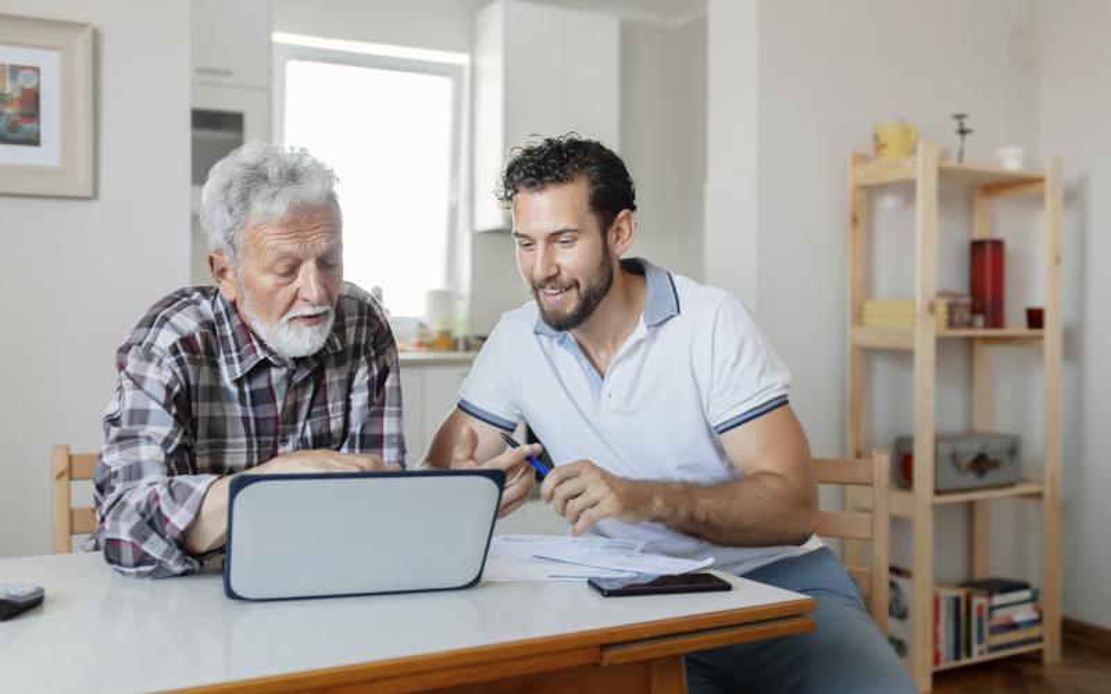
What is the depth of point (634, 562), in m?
1.452
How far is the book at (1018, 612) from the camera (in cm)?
364.5
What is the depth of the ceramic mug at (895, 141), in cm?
342.0
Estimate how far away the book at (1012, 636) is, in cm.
363.1
